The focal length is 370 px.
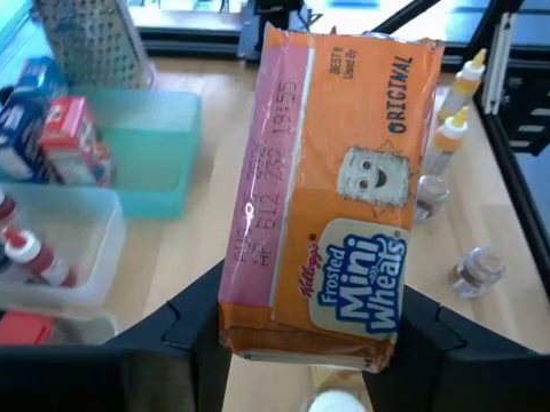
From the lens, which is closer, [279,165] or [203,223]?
[279,165]

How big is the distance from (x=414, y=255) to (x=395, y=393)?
1.406 ft

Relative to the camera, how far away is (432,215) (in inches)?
20.01

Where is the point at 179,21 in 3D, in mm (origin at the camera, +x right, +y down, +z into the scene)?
(-202, -389, 770)

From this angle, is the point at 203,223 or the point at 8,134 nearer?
the point at 8,134

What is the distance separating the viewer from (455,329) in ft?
0.22

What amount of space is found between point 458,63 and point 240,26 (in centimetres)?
42.8

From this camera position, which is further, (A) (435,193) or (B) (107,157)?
(B) (107,157)

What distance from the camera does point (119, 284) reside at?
1.413 ft

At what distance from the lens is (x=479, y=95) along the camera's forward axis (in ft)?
2.16

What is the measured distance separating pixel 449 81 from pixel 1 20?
2904mm

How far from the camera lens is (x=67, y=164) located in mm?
423

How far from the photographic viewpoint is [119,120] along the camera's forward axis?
1.890ft

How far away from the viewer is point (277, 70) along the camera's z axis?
0.08 m

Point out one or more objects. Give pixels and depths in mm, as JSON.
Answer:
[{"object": "orange cereal box", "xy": [331, 196], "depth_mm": 73}]

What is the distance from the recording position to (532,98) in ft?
2.38

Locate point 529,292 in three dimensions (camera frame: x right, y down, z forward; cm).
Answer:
(30.4, 10.4, 45.5)

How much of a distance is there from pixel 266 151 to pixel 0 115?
455mm
